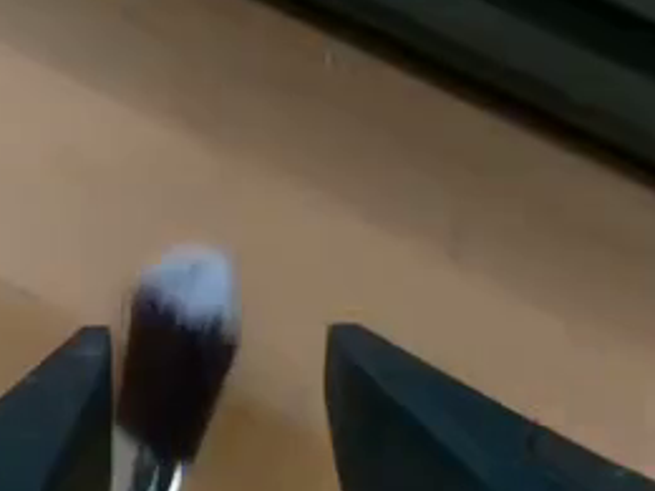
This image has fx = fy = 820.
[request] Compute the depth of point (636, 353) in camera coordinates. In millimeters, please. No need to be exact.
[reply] Around 134mm
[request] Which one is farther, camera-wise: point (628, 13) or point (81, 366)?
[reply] Point (628, 13)
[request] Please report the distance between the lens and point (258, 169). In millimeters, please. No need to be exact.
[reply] Around 125mm
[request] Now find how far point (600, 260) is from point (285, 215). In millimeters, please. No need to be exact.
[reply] Around 47mm
